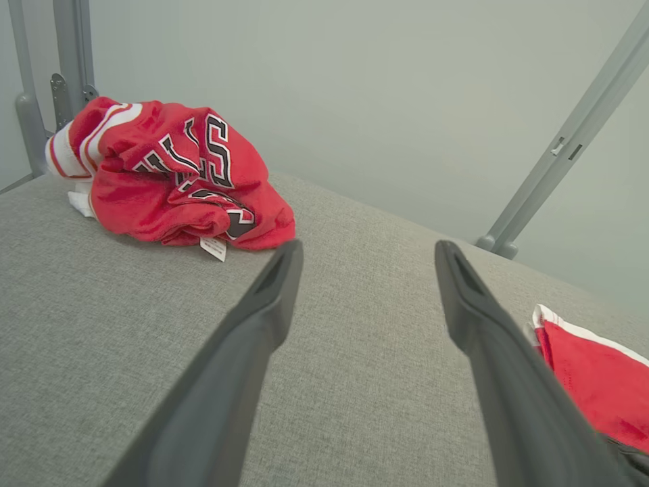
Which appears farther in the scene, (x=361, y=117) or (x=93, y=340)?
(x=361, y=117)

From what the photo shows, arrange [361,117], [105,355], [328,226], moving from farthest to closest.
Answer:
[361,117], [328,226], [105,355]

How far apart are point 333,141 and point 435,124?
0.20 meters

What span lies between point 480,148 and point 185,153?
0.54m

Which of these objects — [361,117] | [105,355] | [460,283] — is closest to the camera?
[460,283]

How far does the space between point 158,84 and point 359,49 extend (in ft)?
1.34

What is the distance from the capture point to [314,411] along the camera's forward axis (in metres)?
0.21

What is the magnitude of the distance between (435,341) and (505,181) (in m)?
0.50

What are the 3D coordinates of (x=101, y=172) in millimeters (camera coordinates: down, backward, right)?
(-52, -254, -165)

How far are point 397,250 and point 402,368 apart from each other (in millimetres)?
142

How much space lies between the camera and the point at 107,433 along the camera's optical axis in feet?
0.59

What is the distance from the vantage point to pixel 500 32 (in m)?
0.49

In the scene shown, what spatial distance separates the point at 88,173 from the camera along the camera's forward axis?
268 mm

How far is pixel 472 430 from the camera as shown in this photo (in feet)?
0.72

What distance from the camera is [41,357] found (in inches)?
7.79

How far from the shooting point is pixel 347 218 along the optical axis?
380 mm

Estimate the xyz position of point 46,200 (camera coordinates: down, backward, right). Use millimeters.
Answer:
(-36, -286, -230)

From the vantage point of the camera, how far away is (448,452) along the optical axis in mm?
206

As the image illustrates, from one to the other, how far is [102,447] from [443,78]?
631 mm

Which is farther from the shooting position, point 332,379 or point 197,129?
point 197,129

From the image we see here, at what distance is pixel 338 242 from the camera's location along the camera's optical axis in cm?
33.6

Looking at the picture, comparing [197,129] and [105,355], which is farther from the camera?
[197,129]

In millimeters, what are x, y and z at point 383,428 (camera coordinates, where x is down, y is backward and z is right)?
(118, -209, 38)
